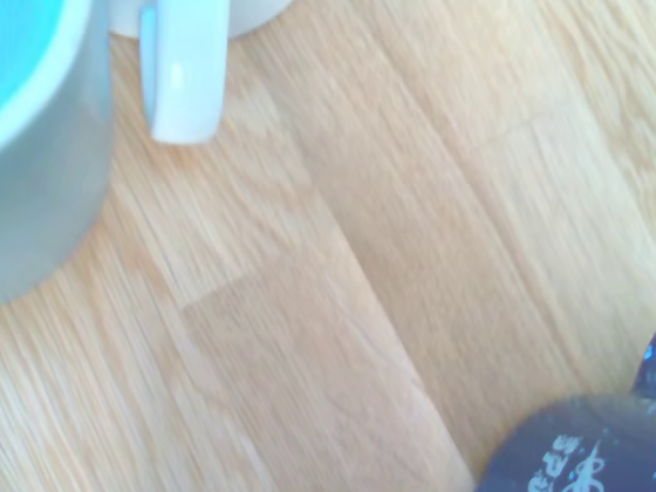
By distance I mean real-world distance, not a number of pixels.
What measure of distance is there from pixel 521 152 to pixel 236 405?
0.407ft

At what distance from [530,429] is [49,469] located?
0.130 m

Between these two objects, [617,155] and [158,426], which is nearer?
[158,426]

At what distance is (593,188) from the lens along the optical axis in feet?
0.794

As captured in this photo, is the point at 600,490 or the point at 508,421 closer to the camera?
the point at 600,490

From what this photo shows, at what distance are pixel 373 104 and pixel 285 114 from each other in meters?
0.029

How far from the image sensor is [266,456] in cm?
19.0

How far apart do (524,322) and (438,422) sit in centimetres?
4.4

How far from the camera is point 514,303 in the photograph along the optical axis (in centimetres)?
22.4

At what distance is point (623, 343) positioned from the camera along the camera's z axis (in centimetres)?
23.7

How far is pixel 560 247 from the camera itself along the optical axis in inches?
9.21

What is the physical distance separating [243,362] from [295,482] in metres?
0.035

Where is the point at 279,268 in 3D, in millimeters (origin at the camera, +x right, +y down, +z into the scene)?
(-14, 6, 198)

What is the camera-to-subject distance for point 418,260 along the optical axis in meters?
0.215

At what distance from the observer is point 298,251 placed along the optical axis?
0.201 m

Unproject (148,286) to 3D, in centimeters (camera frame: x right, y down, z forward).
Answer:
(-4.7, 1.1, 18.5)

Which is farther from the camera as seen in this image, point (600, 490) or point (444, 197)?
point (444, 197)

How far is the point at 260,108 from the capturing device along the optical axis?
203 mm

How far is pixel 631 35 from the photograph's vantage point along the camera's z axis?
0.258 meters

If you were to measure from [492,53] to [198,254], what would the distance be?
0.396 feet

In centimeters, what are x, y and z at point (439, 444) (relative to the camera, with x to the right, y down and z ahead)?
(3.3, 5.9, 20.8)
